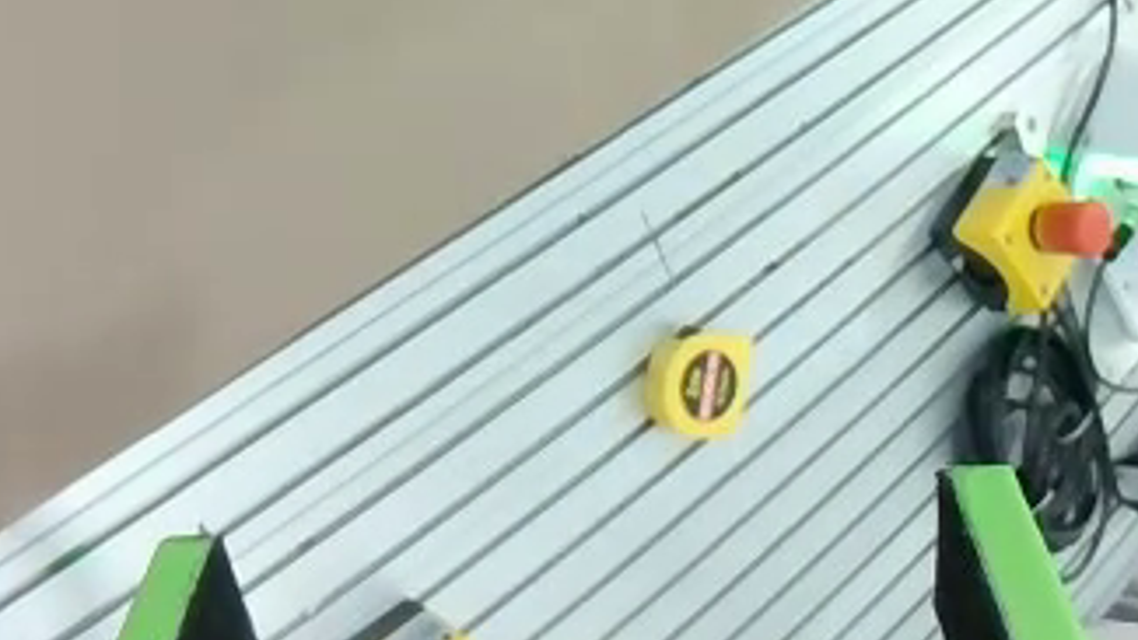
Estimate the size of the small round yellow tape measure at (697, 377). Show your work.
Actual span ≈ 5.5 cm
Edges: (692, 435), (702, 334)
Span in the image = √((702 - 692)² + (435 - 334)²) = 101 px
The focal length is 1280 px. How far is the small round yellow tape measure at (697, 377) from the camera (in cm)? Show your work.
Depth = focal length × actual span / span in the image = 1280 × 5.5 / 101 = 69.7 cm
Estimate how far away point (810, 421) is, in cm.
76.3
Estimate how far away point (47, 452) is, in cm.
39.0
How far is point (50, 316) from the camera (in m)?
0.39
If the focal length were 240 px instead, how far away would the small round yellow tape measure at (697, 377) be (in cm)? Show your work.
Depth = focal length × actual span / span in the image = 240 × 5.5 / 101 = 13.1 cm
